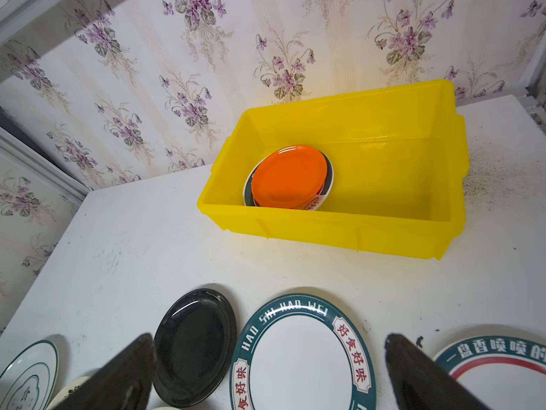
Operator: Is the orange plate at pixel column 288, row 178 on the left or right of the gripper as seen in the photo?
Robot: Right.
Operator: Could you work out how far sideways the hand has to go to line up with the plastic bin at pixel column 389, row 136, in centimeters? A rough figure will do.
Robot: Right 23 cm.
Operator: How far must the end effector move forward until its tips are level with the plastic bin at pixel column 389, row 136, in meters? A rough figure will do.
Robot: 0.38 m.
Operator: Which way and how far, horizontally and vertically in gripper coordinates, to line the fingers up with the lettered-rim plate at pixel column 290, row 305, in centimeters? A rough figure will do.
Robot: Right 4 cm, down 18 cm.
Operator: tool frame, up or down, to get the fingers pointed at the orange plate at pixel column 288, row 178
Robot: Down.
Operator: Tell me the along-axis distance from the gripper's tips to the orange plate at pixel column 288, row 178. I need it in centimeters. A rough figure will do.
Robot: 38 cm.
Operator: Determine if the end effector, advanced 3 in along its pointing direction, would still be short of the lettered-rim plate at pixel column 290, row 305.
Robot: Yes.
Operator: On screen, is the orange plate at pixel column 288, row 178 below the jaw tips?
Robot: No.
